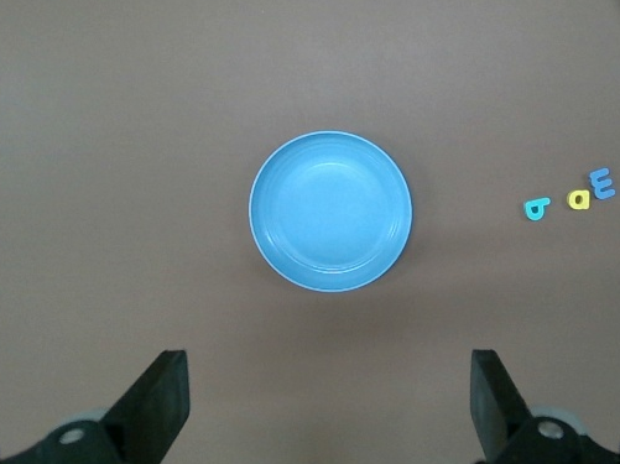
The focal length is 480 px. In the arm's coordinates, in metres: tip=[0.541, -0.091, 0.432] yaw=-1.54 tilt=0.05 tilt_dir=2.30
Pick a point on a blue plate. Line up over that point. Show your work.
Blue plate: pixel (331, 206)
Going straight down, the gripper lands at: (366, 188)
Offset right in the picture ≈ -0.045 m
Offset up in the picture ≈ -0.022 m
Picture right, in the arm's axes = (cos(yaw), sin(yaw)) = (cos(-1.54), sin(-1.54)) = (0.031, -1.000)
Picture up, in the arm's axes = (-sin(yaw), cos(yaw)) = (1.000, 0.031)
Move = offset right × picture right + offset up × picture up = -0.045 × (0.031, -1.000) + (-0.022) × (1.000, 0.031) = (-0.023, 0.044) m
New position = tip + move = (0.541, -0.091) + (-0.023, 0.044) = (0.518, -0.047) m
Distance to move = √((-0.023)² + 0.044²) = 0.050 m
Lined up already (within 0.02 m)? 0.050 ≥ 0.02, so no
